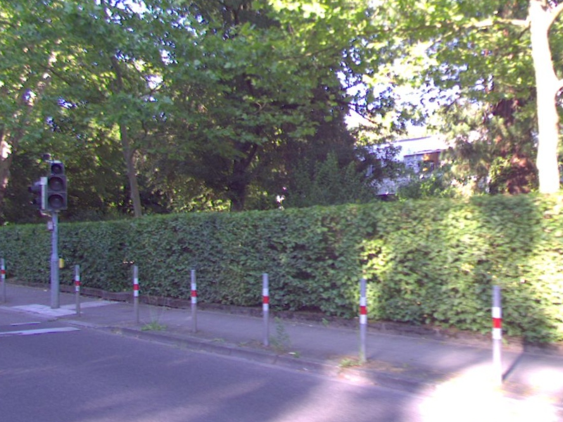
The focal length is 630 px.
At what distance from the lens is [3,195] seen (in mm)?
30044

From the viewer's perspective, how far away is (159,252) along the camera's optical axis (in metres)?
13.9

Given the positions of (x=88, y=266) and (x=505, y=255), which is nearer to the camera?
(x=505, y=255)

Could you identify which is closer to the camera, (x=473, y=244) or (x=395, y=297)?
(x=473, y=244)

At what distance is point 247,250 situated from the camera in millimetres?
12520

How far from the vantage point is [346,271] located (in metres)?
9.67

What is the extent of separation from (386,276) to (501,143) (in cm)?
1299

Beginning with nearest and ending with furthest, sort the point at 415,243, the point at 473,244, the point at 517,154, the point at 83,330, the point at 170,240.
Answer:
the point at 473,244
the point at 415,243
the point at 83,330
the point at 170,240
the point at 517,154

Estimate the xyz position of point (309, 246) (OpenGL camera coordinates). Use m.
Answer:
(0.48, -0.56, -10.26)

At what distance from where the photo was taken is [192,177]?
87.4ft

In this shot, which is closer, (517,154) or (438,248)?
(438,248)

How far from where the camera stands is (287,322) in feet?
35.3

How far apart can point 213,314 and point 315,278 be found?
2474mm

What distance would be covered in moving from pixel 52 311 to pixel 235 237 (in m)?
5.08

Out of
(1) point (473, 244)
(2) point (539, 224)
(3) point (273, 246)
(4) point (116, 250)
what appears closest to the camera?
(2) point (539, 224)

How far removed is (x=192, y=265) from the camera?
13.0 m

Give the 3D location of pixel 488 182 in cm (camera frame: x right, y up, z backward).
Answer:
(918, 124, -2706)

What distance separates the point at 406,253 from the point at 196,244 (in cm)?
537

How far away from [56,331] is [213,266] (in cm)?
288

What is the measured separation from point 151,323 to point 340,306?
10.7 feet

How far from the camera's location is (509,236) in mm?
7487

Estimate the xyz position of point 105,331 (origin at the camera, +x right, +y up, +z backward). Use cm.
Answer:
(-291, -198, -1129)

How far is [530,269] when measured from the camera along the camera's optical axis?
7.24 metres
